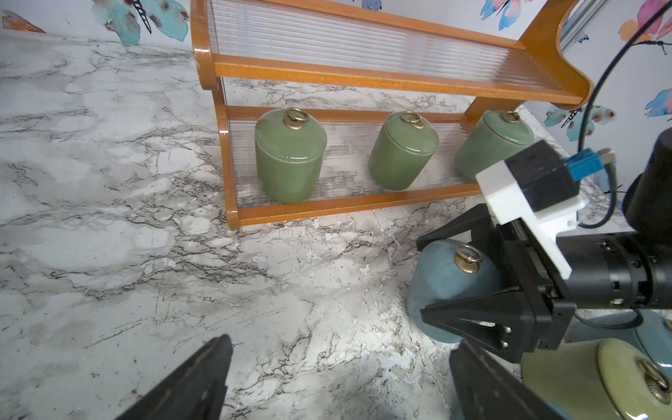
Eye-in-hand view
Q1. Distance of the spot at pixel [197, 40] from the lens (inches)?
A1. 6.1 inches

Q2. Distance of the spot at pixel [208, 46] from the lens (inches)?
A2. 6.2 inches

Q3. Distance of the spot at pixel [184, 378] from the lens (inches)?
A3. 2.7 inches

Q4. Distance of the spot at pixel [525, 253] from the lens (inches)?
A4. 7.7 inches

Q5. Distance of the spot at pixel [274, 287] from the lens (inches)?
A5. 10.0 inches

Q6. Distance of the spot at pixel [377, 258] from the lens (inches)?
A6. 11.9 inches

